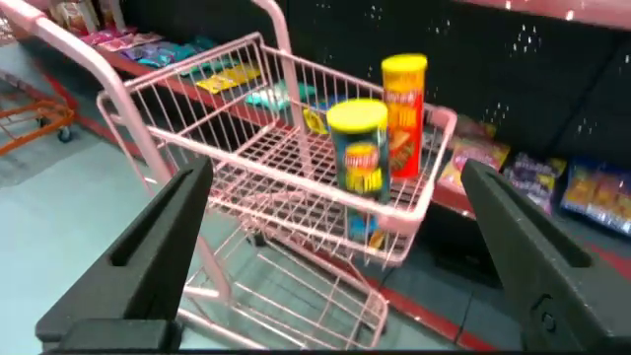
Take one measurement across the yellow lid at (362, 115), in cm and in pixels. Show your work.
Physical size ~ 6.6 cm
Edges: (326, 115), (386, 115)
Apparent size = 386 - 326 = 60 px
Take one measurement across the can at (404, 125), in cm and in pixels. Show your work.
Physical size ~ 20.6 cm
Edges: (404, 54), (404, 177)
Apparent size = 177 - 54 = 123 px
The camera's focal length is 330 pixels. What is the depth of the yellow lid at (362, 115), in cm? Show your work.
Depth = focal length * physical size / apparent size = 330 * 6.6 / 60 = 36.3 cm
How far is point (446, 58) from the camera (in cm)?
87.4
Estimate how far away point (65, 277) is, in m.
1.130
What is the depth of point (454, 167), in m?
0.778
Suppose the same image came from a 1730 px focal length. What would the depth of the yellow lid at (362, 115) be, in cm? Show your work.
Depth = focal length * physical size / apparent size = 1730 * 6.6 / 60 = 190.3 cm
